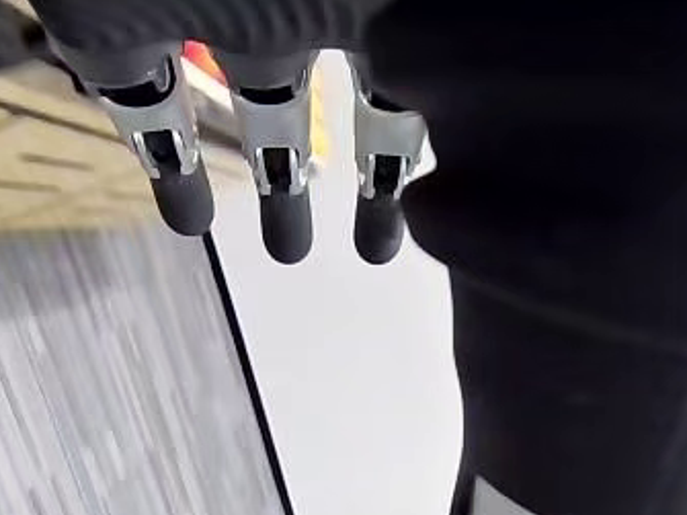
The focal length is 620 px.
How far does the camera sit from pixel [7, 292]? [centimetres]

120.3 cm

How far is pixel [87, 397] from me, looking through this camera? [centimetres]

135.1 cm

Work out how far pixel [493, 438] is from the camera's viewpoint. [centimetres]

6.7 cm

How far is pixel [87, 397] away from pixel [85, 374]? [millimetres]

48 mm

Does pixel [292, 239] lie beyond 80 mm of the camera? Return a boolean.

true

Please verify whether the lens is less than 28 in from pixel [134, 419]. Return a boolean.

false

